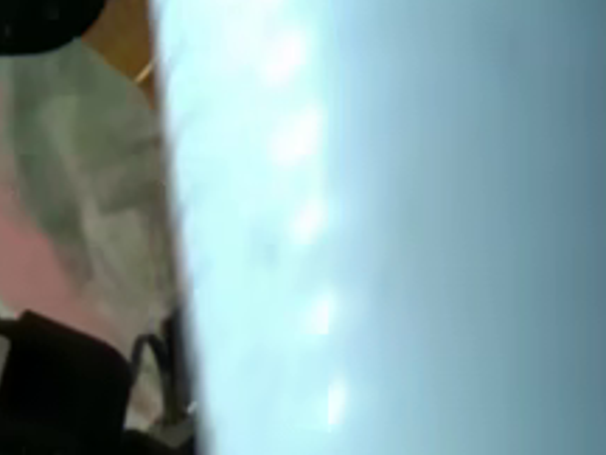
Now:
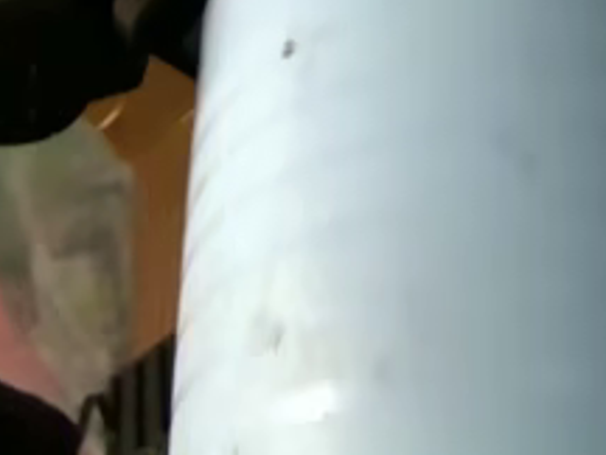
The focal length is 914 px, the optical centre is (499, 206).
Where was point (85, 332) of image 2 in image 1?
[139, 286]
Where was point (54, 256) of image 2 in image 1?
[103, 212]
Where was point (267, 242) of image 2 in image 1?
moved
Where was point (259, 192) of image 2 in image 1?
moved
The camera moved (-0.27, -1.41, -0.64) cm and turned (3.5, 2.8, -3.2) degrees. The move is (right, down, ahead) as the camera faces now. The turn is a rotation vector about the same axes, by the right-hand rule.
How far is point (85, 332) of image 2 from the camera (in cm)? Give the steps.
Match in image 1: (139, 286)
Lens distortion: small
Without the rotation = (139, 286) rotated by (-3.5, -2.8, 3.2) degrees = (78, 323)
Parallax in y = 323 - 332 = -9 px, too small to triangulate
Estimated depth ≈ 102.5 cm
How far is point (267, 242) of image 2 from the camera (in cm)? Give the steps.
Match in image 1: it moved, so can't triangulate
Estimated depth ≈ 7.7 cm
